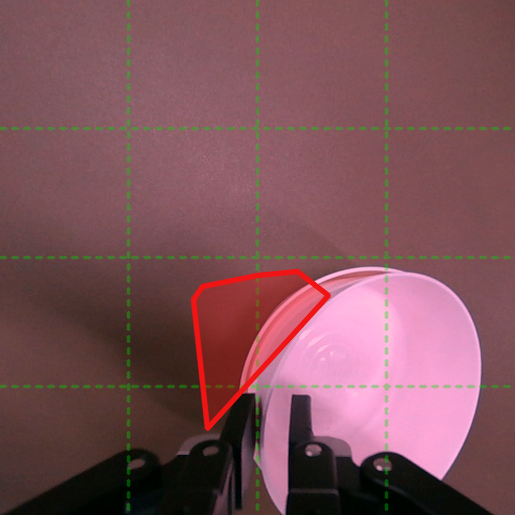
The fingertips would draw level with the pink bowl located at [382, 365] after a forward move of 0.058 metres.
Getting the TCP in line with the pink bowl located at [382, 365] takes 0.055 metres to the right and 0.002 metres up.
